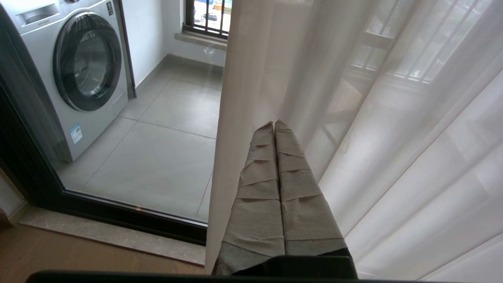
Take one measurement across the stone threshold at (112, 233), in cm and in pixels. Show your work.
True span ~ 7.9 cm
Opposite edges: (110, 244), (115, 225)
Apparent span = sqrt((115 - 110)**2 + (244 - 225)**2) = 20 px
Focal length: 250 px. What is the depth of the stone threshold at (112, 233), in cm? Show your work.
Distance = focal length * true span / apparent span = 250 * 7.9 / 20 = 98.8 cm
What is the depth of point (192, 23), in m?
2.007
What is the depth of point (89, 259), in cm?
101.4
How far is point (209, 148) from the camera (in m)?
1.566
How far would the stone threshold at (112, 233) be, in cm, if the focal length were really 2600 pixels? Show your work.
Distance = focal length * true span / apparent span = 2600 * 7.9 / 20 = 1027.0 cm
